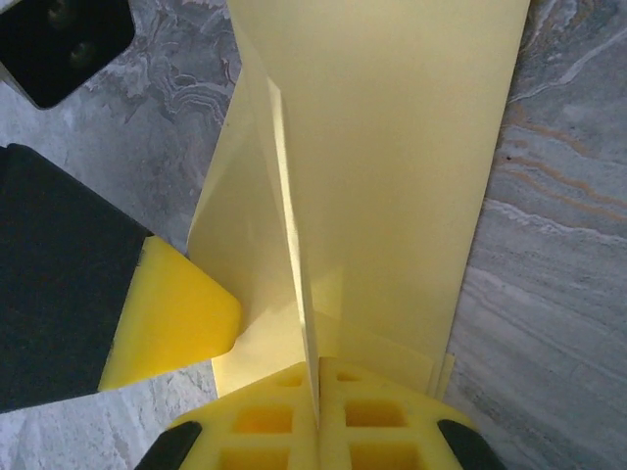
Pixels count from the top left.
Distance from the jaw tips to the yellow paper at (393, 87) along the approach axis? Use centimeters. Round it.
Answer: The yellow paper at (393, 87) lies ahead of the gripper tips, along the gripper axis, by 5 centimeters.
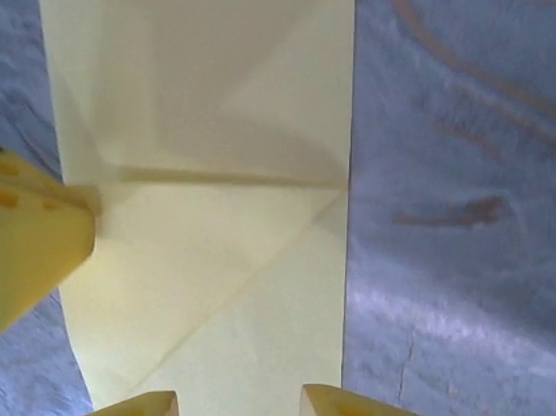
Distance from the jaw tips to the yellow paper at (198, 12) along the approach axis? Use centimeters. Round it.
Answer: The yellow paper at (198, 12) lies ahead of the gripper tips, along the gripper axis, by 8 centimeters.
